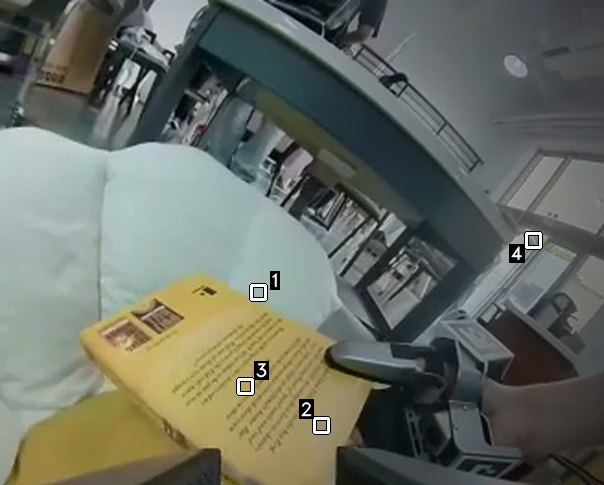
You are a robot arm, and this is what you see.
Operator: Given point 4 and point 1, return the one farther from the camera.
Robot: point 4
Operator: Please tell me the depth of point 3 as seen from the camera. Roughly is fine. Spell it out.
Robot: nineteen centimetres
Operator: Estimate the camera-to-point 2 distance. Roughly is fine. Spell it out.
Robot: seventeen centimetres
